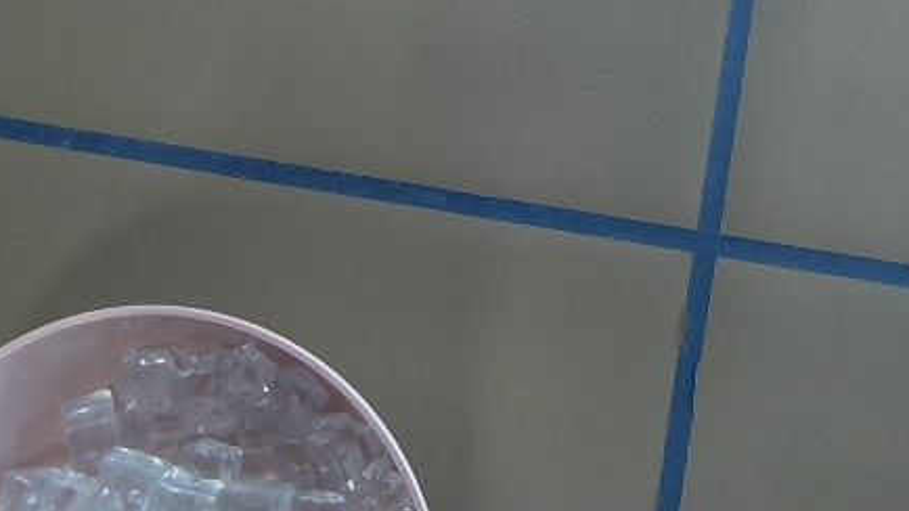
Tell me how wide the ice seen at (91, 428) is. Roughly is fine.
2 cm.
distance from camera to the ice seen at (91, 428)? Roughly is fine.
38 cm.
